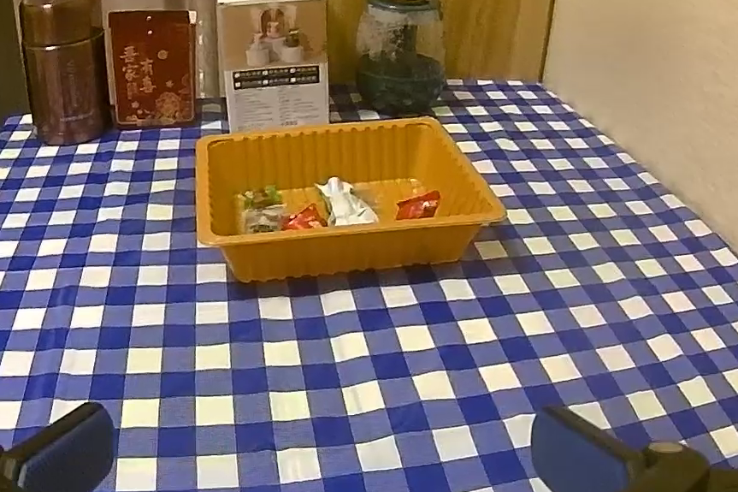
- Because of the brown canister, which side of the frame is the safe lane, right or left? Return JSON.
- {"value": "right"}
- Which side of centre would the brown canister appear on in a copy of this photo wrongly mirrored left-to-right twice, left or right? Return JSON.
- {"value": "left"}
